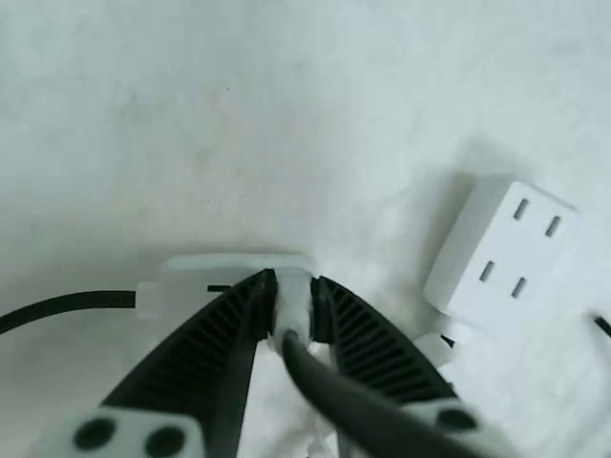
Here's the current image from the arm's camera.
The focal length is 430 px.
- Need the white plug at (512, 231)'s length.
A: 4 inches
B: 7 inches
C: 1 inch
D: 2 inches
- D
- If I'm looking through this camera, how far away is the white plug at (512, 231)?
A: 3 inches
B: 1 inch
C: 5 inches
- C
